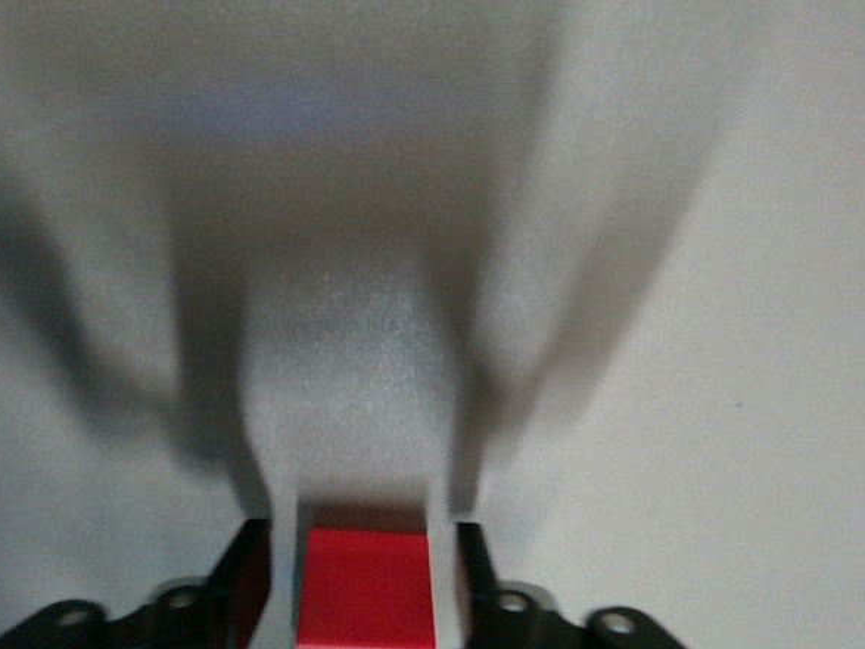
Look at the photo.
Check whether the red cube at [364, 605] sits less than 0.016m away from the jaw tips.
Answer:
nope
